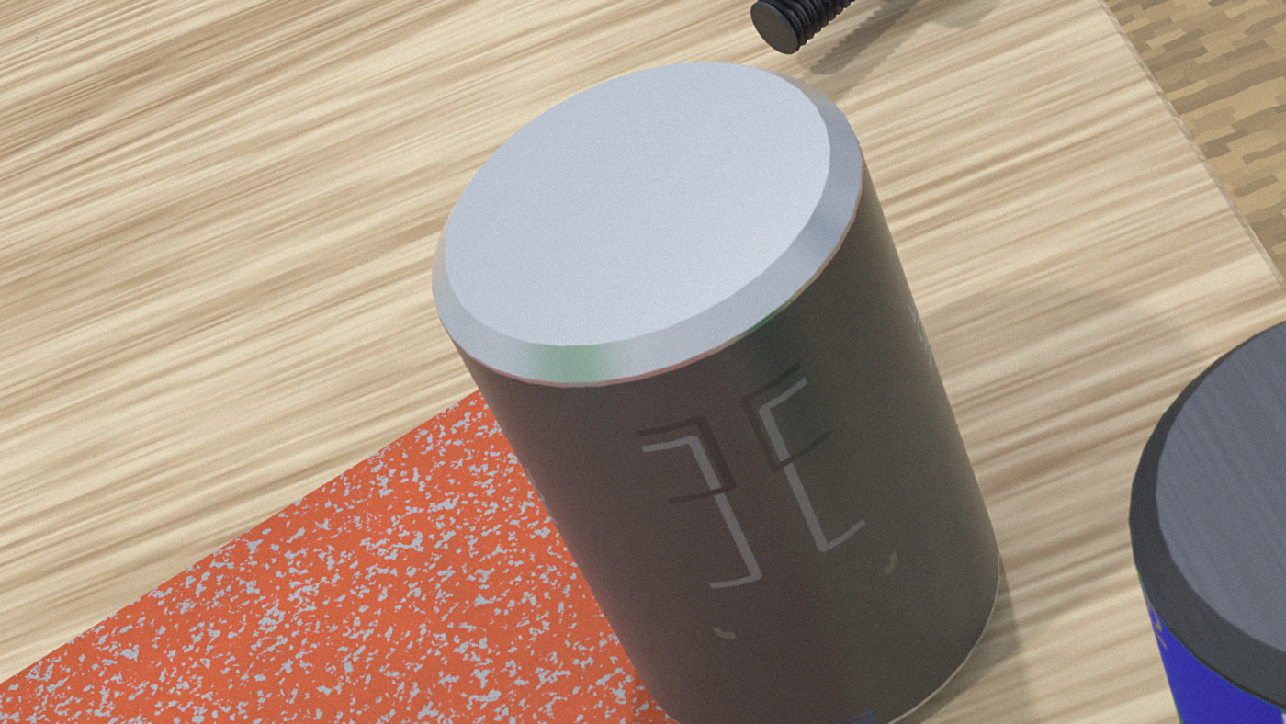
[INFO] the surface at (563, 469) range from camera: 362 millimetres
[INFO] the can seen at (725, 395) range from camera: 343 millimetres
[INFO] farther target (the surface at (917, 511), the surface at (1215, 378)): the surface at (917, 511)
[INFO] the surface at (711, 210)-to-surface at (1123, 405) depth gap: 92 millimetres
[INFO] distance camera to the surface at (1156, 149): 492 millimetres
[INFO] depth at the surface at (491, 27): 612 millimetres
